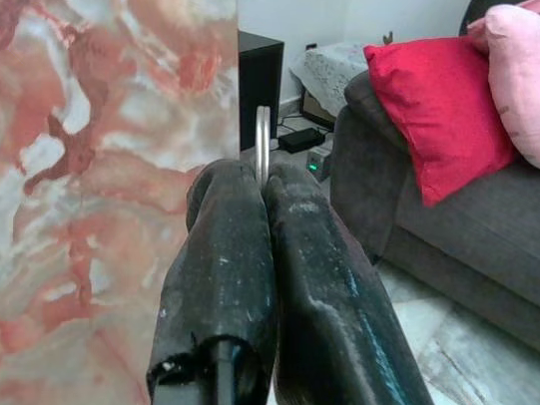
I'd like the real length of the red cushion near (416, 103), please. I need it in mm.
~291 millimeters
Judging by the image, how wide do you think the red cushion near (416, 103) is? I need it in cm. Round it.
~18 centimeters
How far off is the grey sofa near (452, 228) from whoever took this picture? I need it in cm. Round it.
~77 centimeters
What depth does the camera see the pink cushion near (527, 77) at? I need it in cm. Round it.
~65 centimeters
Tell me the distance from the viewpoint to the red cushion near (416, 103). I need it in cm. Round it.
~75 centimeters
